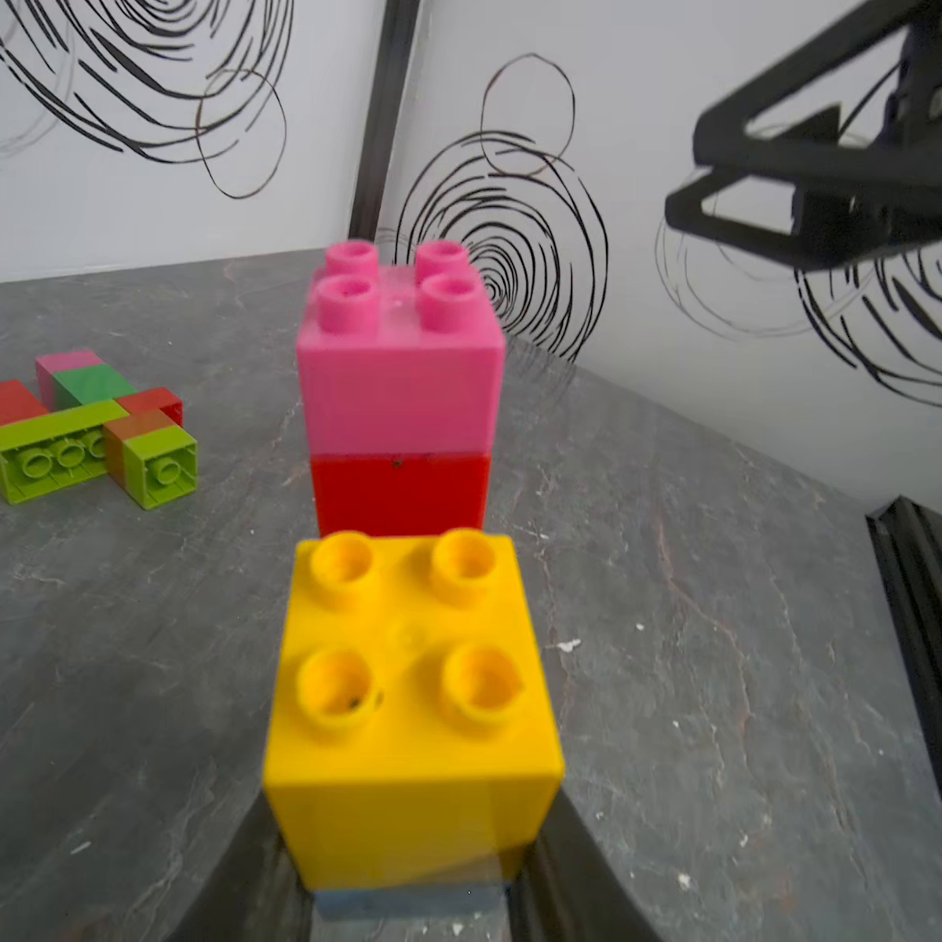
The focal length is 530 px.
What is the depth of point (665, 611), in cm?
33.3
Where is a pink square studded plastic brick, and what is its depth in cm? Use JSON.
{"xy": [397, 341], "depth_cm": 8.1}
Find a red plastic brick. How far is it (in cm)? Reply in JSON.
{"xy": [381, 495], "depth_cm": 9.7}
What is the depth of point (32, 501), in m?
0.27
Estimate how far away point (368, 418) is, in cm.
8.7
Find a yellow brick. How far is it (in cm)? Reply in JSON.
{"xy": [413, 753], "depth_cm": 6.0}
